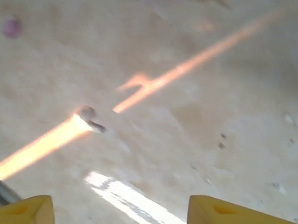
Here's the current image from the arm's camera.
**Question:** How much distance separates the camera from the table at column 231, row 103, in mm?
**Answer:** 256

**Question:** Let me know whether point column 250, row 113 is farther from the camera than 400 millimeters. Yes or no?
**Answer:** No

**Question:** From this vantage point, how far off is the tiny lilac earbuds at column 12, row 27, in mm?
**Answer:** 335

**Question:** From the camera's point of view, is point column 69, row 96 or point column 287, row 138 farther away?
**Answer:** point column 69, row 96

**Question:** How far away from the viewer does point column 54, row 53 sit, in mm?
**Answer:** 323

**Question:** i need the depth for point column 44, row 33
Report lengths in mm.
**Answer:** 329

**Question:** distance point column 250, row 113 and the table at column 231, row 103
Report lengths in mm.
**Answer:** 17

